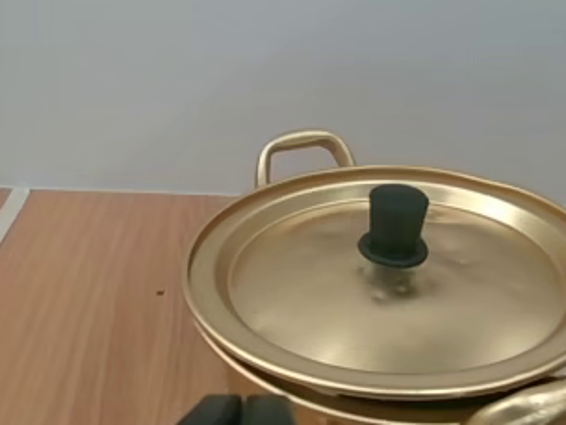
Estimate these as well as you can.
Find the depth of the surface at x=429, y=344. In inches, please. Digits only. 9.6
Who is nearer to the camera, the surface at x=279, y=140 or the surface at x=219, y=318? surface at x=219, y=318
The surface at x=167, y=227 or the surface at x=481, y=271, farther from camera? surface at x=167, y=227
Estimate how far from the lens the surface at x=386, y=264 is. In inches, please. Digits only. 10.8
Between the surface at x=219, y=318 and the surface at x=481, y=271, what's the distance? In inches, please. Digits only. 4.2
